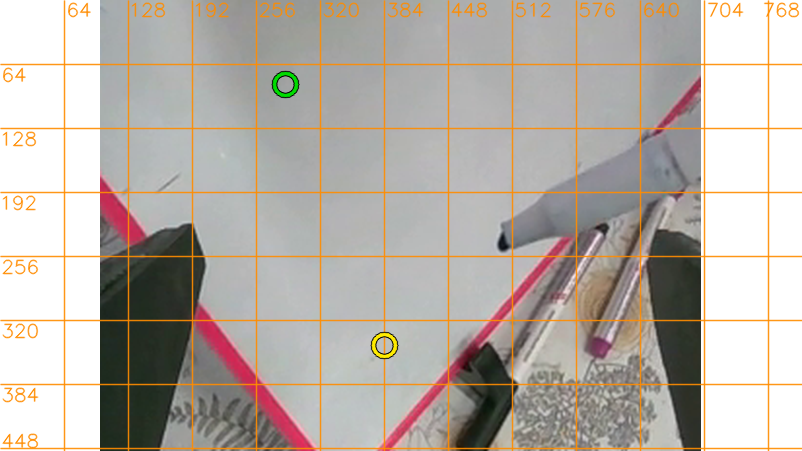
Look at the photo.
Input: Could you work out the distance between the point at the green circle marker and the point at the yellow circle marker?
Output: roughly 0.129 meters
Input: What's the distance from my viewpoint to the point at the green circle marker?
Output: roughly 0.271 meters
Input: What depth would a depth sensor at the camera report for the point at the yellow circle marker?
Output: roughly 0.353 meters
